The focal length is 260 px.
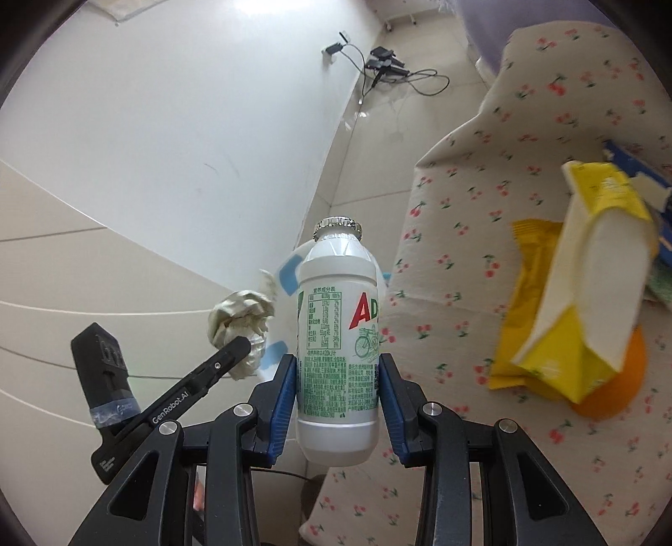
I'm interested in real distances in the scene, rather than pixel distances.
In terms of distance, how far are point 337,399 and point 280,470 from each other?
0.517m

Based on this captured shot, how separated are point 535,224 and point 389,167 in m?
0.686

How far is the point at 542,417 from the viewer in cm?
11.5

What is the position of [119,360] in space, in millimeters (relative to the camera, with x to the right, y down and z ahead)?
(-211, 63, 178)

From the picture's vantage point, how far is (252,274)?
1.905 feet

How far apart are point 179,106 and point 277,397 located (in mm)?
630

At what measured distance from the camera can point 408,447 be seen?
0.212 ft

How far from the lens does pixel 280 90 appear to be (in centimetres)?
60.5

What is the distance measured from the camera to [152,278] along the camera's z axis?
30.3cm

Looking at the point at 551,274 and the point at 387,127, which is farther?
the point at 387,127

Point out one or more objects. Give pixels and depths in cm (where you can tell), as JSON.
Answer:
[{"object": "blue carton", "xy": [633, 167]}, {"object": "orange fruit", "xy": [618, 385]}, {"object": "white plastic drink bottle", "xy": [338, 335], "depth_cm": 10.2}, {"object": "yellow-and-white packet", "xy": [588, 285]}]

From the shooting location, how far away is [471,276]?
0.178 meters

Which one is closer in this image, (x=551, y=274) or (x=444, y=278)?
(x=551, y=274)

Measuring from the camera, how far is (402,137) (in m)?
0.749

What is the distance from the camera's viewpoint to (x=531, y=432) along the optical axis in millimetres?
116

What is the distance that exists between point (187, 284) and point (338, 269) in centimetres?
33.8

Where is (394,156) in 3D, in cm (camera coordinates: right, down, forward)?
(18.2, -45.0, 73.6)

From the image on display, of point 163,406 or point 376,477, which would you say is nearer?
point 163,406
